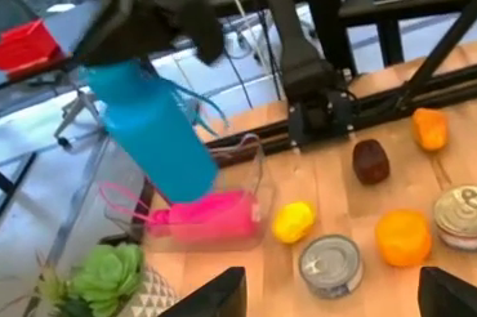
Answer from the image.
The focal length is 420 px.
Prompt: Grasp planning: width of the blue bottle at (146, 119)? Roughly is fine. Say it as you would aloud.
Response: Sixty-nine millimetres

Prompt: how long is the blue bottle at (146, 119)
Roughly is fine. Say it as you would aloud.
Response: One hundred fifty-seven millimetres

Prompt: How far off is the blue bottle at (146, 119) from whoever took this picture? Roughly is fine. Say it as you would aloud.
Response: Three hundred eighty-seven millimetres

